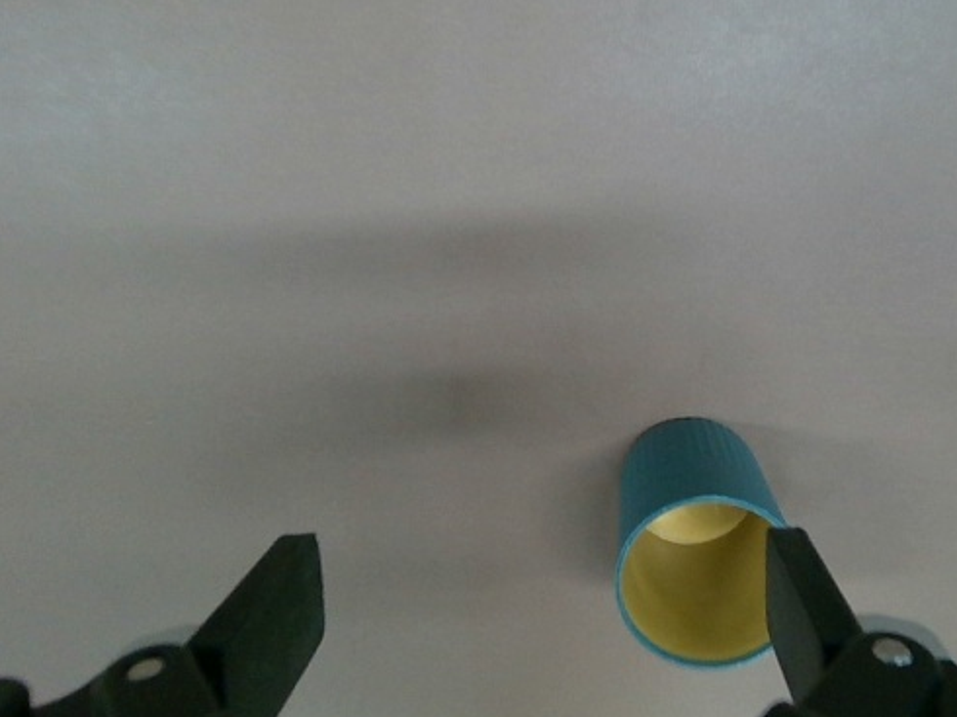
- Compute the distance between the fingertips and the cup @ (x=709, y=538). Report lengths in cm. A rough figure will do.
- About 27 cm.
